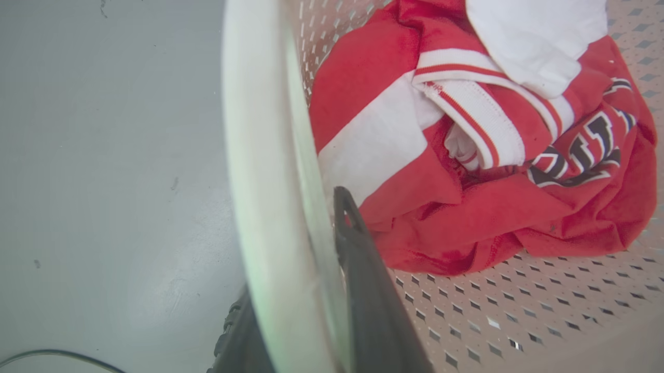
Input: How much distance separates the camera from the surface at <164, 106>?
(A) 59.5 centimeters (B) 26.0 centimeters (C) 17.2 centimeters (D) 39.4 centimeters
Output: (D) 39.4 centimeters
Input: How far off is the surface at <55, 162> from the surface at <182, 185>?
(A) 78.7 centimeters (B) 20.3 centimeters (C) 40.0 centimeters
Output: (B) 20.3 centimeters
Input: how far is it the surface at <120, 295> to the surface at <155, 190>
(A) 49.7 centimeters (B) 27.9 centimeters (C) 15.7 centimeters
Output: (C) 15.7 centimeters
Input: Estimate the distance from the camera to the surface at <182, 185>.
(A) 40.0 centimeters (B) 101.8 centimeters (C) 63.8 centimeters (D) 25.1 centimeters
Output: (A) 40.0 centimeters
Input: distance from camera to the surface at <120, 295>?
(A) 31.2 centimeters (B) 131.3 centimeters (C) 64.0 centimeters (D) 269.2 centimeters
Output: (A) 31.2 centimeters
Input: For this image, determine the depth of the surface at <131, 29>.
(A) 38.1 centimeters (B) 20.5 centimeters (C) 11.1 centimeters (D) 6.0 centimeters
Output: (A) 38.1 centimeters
